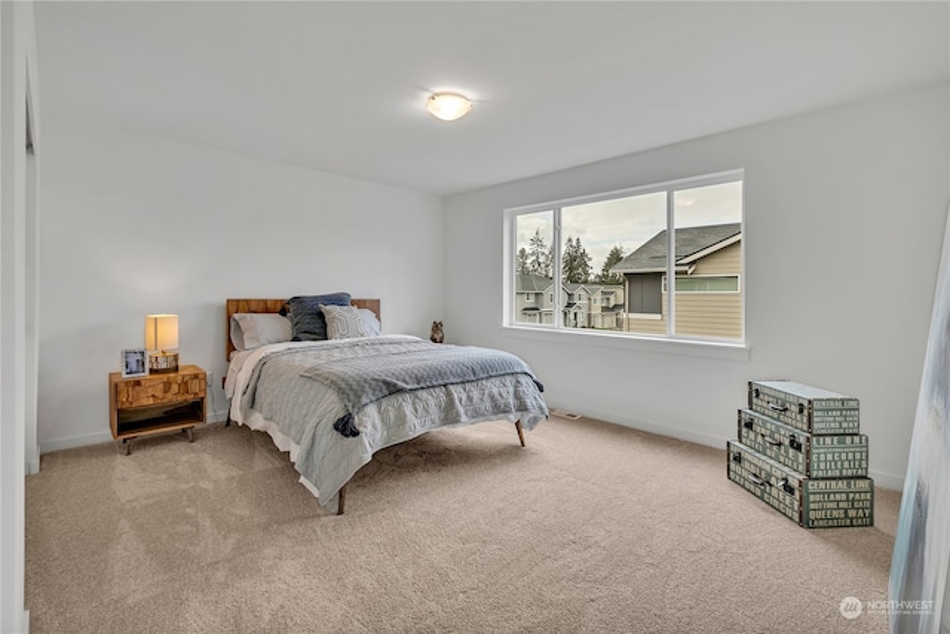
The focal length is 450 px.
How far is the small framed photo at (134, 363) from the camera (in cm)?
330.5
